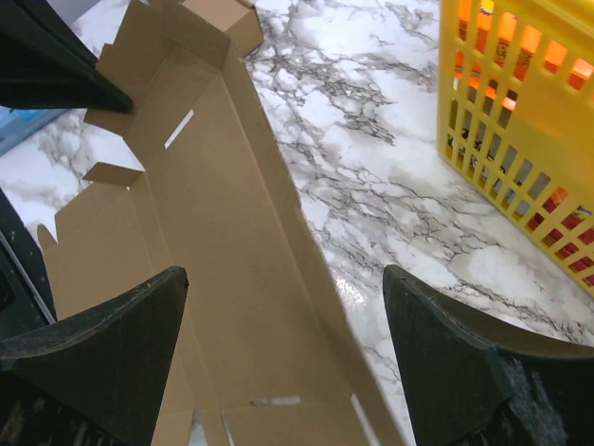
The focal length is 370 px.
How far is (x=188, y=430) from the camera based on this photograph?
0.30m

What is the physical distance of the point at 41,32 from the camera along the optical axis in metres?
0.21

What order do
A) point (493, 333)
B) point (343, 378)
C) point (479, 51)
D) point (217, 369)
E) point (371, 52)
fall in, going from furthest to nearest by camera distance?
point (371, 52) → point (217, 369) → point (479, 51) → point (343, 378) → point (493, 333)

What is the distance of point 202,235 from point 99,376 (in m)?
0.18

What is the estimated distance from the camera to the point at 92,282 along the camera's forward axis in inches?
13.79

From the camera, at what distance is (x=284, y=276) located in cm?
21.1

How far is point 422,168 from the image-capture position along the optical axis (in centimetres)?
39.5

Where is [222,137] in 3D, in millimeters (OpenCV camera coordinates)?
(-46, -52, 227)

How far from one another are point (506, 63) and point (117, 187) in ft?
1.00

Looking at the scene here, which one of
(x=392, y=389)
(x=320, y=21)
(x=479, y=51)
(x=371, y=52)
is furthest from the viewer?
(x=320, y=21)

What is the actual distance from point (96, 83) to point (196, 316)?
174 mm

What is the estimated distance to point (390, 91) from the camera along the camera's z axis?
0.44m

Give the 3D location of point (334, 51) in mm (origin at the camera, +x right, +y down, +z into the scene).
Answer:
(49, -220, 476)

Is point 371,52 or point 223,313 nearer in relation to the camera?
point 223,313

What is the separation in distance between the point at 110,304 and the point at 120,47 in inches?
7.38

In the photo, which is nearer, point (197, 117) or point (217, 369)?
point (197, 117)

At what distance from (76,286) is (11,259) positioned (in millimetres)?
162

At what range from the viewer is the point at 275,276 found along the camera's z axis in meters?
0.21

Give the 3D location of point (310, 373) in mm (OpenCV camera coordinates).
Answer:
(7, 85, 210)

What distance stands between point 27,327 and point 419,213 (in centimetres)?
44.4

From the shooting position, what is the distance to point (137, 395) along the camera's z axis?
0.337 ft

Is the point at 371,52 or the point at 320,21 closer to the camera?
the point at 371,52

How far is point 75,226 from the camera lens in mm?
360
